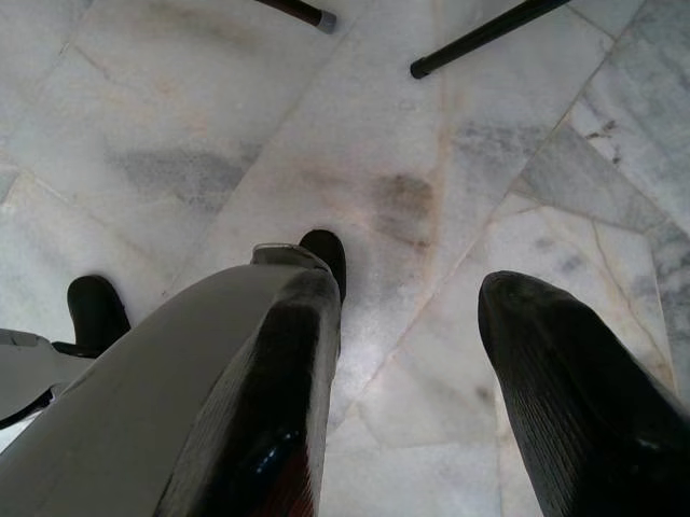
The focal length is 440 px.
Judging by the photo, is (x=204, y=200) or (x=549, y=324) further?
(x=204, y=200)

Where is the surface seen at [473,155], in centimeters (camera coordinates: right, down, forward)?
(18.5, -13.9, 62.0)

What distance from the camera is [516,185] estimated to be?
2.046ft

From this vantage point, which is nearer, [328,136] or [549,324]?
[549,324]

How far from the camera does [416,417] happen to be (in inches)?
25.31

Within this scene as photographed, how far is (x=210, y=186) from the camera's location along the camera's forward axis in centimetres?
62.8

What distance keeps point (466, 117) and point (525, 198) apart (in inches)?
5.70

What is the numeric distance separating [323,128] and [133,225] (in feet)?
1.029

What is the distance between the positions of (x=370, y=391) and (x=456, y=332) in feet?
0.508

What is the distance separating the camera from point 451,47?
547 mm

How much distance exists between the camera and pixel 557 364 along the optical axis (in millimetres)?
64

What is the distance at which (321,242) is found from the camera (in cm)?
61.4

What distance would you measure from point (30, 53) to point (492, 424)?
86.4cm

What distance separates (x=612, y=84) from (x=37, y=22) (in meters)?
0.828

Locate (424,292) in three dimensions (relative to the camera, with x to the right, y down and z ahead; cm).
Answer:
(11.6, 5.9, 63.2)

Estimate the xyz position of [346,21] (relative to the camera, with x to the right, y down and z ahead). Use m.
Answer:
(0.003, -0.325, 0.605)

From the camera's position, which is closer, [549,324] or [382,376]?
[549,324]

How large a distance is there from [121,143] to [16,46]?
7.89 inches

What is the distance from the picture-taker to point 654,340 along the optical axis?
2.106ft

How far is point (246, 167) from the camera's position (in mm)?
626

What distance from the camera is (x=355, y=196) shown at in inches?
24.66
